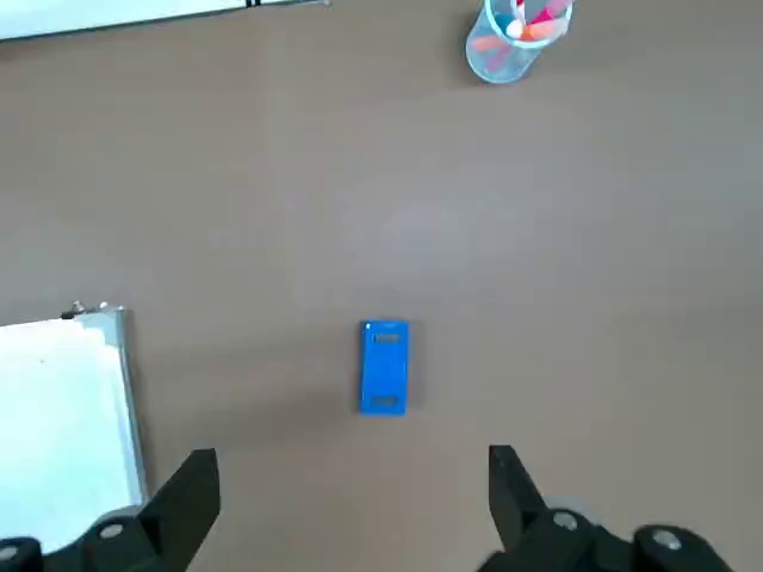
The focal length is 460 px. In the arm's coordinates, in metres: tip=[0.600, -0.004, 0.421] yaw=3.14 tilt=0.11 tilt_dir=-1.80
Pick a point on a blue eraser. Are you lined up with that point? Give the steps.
Blue eraser: at (385, 336)
Where the gripper would land: (369, 331)
Error right in the image ≈ 0.018 m
Error up in the image ≈ -0.006 m
Image right, in the arm's axes = (cos(yaw), sin(yaw)) = (cos(3.14), sin(3.14)) = (-1.000, 0.002)
Image up, in the arm's axes = (-sin(yaw), cos(yaw)) = (-0.002, -1.000)
Move = error right × image right + error up × image up = 0.018 × (-1.000, 0.002) + (-0.006) × (-0.002, -1.000) = (-0.018, 0.006) m
Goal = tip + move = (0.600, -0.004) + (-0.018, 0.006) = (0.582, 0.002) m
Distance to move = √((-0.018)² + 0.006²) = 0.019 m
Lined up (within 0.02 m)? 0.019 < 0.02, so yes
